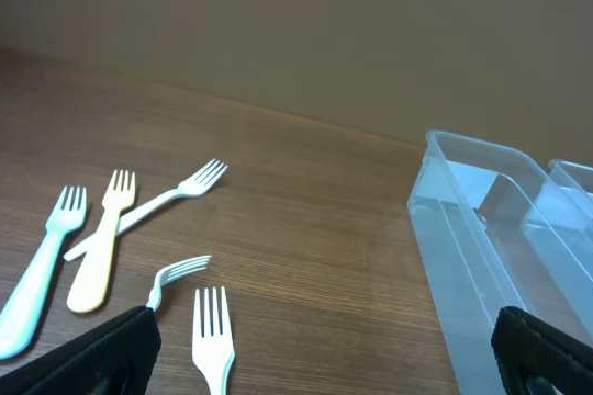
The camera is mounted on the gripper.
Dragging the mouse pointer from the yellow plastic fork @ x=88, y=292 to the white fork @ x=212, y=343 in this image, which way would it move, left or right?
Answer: right
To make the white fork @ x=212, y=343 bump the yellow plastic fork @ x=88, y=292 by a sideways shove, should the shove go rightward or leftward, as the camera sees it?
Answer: leftward
